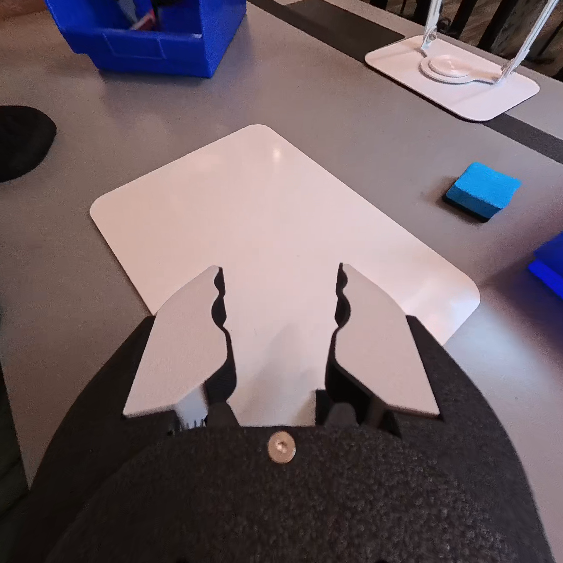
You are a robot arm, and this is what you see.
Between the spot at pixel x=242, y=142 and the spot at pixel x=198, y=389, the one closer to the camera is the spot at pixel x=198, y=389.
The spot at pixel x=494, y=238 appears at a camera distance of 0.23 meters.
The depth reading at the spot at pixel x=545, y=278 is 0.20 meters.
